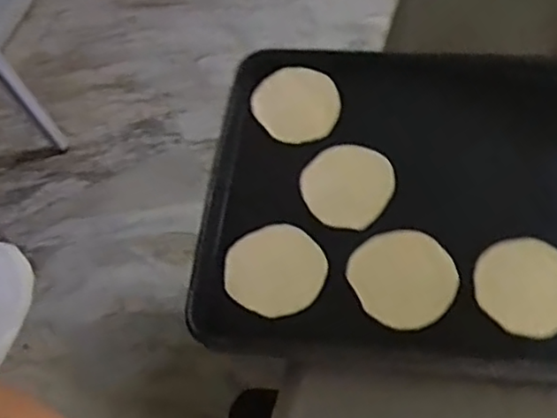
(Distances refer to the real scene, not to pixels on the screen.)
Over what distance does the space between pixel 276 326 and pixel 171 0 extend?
4.751 feet

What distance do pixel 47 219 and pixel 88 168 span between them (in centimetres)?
16.0

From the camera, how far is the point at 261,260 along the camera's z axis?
71.3cm

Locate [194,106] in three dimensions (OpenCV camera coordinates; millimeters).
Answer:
(-224, -279, 1770)

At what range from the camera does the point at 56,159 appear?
1.693 metres

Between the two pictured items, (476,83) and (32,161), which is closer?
(476,83)

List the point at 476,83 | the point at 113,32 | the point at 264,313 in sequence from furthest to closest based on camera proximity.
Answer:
1. the point at 113,32
2. the point at 476,83
3. the point at 264,313

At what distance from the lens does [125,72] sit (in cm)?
183.8

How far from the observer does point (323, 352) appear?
677 mm

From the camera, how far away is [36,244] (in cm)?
162.1

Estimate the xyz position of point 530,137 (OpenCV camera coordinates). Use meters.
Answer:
(0.307, -0.087, 0.752)

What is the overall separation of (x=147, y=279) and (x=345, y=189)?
2.850 feet

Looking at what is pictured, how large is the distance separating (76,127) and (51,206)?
24.1cm

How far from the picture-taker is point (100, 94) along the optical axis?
181.8cm

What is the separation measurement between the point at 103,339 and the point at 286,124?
879mm

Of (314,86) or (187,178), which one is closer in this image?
(314,86)

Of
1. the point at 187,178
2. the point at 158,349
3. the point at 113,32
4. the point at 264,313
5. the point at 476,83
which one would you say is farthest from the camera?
the point at 113,32

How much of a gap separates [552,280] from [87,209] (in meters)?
1.244

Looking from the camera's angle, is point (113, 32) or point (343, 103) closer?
point (343, 103)

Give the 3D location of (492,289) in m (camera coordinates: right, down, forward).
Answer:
(0.226, 0.086, 0.665)

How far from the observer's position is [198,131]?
1717 millimetres

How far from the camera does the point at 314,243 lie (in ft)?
2.358

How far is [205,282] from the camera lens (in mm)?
695
